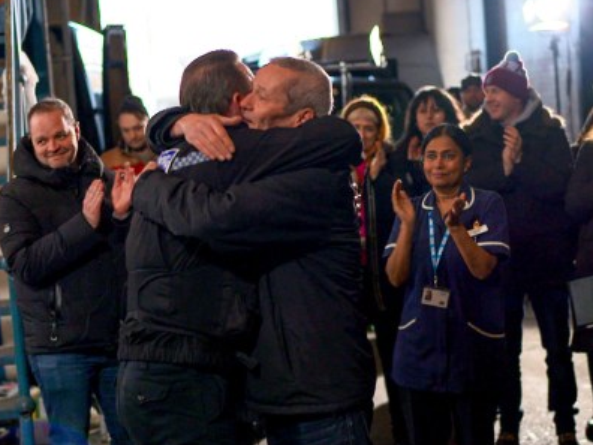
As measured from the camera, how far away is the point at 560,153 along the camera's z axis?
690cm

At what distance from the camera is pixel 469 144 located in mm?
5635

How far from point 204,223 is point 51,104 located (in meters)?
2.15

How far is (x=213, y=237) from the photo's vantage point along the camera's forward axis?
3.45 m

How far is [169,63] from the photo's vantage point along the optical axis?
19.0m

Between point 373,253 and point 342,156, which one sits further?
point 373,253

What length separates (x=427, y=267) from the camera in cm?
529

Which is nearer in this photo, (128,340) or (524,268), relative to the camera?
(128,340)

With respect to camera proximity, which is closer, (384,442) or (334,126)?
(334,126)

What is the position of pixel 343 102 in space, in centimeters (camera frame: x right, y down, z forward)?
(39, -98, 1061)

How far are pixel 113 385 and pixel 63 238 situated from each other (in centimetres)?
66

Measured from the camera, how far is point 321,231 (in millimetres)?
3581

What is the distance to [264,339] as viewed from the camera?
3.58 meters

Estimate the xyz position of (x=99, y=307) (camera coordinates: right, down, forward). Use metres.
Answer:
(-0.79, 0.34, 5.18)

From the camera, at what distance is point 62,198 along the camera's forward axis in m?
5.39

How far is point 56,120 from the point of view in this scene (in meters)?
5.34

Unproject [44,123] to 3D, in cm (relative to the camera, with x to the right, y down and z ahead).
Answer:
(-103, -41, 532)

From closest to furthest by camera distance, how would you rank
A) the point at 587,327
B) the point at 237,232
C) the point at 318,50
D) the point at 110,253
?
the point at 237,232, the point at 110,253, the point at 587,327, the point at 318,50

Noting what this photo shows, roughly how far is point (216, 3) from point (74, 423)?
47.8ft

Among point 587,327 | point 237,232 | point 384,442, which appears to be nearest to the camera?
point 237,232

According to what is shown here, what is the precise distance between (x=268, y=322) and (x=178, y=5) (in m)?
16.0

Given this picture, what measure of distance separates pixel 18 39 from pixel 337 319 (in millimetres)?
4815

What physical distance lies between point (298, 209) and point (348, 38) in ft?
32.6
